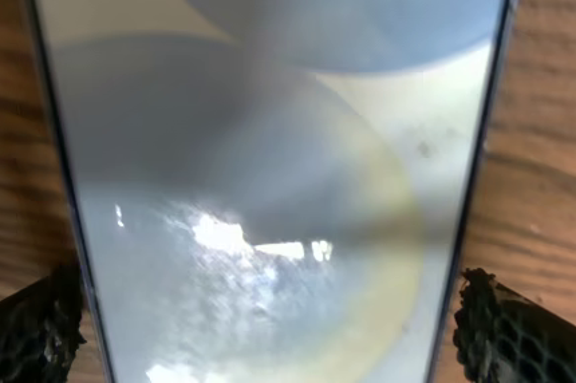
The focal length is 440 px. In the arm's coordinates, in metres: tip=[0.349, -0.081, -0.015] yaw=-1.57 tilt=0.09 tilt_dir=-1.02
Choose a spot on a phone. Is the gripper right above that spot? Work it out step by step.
Phone: at (268, 55)
Where the gripper would land: (270, 296)
Offset right in the picture ≈ -0.001 m
Offset up in the picture ≈ 0.053 m
Picture right, in the arm's axes = (cos(yaw), sin(yaw)) = (cos(-1.57), sin(-1.57)) = (0.001, -1.000)
Picture up, in the arm's axes = (-sin(yaw), cos(yaw)) = (1.000, 0.001)
Move = offset right · picture right + offset up · picture up = -0.001 · (0.001, -1.000) + 0.053 · (1.000, 0.001) = (0.053, 0.001) m
Goal = tip + move = (0.349, -0.081) + (0.053, 0.001) = (0.402, -0.080) m
Distance to move = √(0.053² + 0.001²) = 0.053 m
Lined up (within 0.02 m)? 0.053 ≥ 0.02, so no
